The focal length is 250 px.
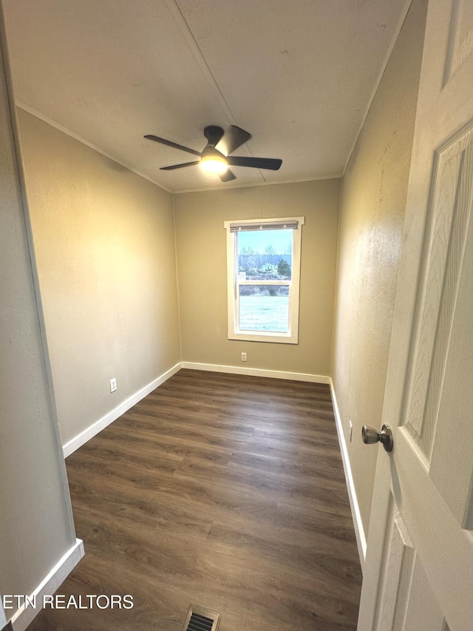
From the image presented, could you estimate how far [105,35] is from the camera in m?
1.16

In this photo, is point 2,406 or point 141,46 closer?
point 2,406

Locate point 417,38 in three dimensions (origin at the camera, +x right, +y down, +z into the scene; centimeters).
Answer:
(66, -101, 91)

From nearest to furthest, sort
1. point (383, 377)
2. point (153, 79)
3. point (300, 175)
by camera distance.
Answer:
point (383, 377) < point (153, 79) < point (300, 175)

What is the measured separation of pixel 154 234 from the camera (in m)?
3.00

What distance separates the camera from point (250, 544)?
1333 mm

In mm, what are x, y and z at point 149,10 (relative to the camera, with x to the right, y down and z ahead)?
(-367, -1286, 1052)

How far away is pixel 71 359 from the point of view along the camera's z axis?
2.05 metres

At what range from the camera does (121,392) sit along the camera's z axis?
262 cm

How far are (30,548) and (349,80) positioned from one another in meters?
2.77

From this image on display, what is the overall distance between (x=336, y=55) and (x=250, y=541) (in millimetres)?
2571

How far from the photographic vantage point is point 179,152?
224 centimetres

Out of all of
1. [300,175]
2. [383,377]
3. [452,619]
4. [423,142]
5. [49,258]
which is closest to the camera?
[452,619]

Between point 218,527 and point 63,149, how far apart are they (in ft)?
9.19

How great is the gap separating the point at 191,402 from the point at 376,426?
6.78 ft

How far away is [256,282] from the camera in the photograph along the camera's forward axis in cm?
337

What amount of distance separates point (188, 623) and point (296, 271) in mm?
2937

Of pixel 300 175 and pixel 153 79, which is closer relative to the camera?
pixel 153 79

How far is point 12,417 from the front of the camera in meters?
0.96

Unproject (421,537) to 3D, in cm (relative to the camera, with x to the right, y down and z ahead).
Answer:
(38, 46, 52)

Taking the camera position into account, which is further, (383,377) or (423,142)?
(383,377)

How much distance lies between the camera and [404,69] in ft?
3.36

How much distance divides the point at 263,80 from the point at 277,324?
2517mm
